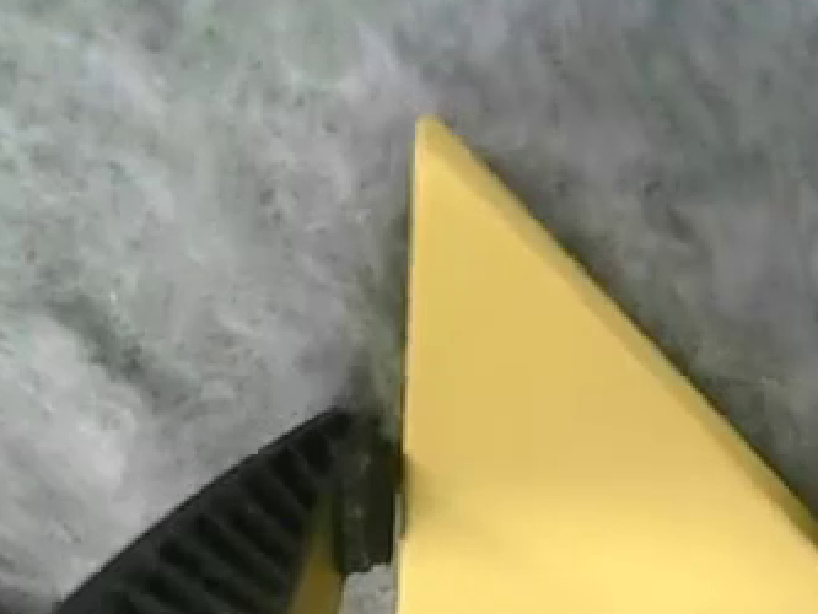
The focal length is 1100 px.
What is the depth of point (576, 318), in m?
0.10
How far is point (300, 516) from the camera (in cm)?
10.2
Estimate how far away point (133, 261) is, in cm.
10.9
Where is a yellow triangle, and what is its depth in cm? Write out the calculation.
Location: (610, 558)
Endpoints: (405, 483), (793, 500)
Span in pixels = sqrt((793 - 405)^2 + (500 - 483)^2) = 388 px
Real span ≈ 4.0 cm
Distance = focal length * real span / span in pixels = 1100 * 4.0 / 388 = 11.3 cm
